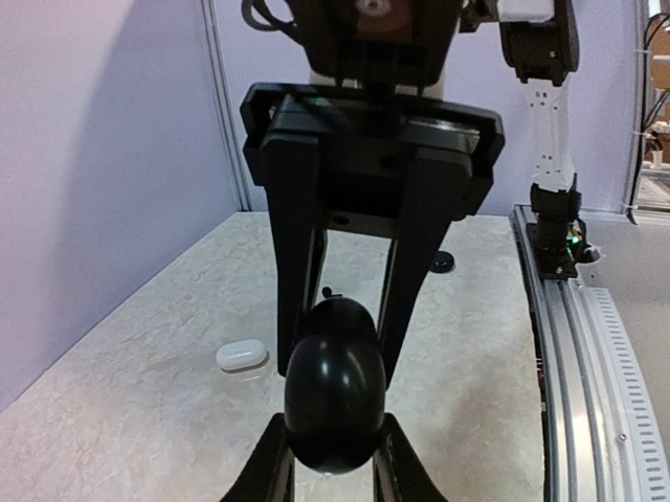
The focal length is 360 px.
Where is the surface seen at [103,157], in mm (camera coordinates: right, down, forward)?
(-439, -169, 572)

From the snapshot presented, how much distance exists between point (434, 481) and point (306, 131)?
12.34 inches

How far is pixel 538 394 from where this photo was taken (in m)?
0.325

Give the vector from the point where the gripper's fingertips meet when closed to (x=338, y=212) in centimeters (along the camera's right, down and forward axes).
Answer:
(0.2, -6.7, 6.3)

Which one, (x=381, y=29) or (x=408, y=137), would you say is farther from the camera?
(x=408, y=137)

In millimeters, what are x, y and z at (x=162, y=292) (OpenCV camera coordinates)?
(-326, 90, 630)

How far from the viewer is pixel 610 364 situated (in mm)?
327

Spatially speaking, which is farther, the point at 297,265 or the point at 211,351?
the point at 211,351

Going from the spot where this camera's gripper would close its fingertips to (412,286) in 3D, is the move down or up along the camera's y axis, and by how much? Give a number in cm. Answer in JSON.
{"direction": "up", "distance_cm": 4.0}

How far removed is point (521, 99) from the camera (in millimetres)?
654

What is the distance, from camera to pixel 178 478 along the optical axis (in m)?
0.291

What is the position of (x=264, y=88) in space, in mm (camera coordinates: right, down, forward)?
(-26, -60, 126)

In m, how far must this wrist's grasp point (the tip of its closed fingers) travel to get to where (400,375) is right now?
0.325

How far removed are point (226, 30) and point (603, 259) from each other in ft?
3.330

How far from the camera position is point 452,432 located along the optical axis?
12.24 inches

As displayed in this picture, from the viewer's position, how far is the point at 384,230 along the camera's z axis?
0.526ft

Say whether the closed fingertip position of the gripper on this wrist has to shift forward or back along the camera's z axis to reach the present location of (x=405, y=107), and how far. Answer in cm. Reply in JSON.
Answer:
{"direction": "forward", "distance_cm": 2.7}

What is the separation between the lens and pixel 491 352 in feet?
1.302

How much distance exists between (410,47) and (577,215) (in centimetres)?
56.8

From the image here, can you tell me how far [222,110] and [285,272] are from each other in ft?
3.007

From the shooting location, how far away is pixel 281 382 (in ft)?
1.338

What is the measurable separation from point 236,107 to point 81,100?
0.460 m

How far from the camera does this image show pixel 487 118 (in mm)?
120

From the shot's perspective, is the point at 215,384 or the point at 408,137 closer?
the point at 408,137

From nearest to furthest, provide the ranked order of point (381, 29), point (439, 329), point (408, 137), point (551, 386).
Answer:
point (381, 29), point (408, 137), point (551, 386), point (439, 329)

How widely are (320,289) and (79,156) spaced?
19.75 inches

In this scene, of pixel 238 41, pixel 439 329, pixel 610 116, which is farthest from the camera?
pixel 238 41
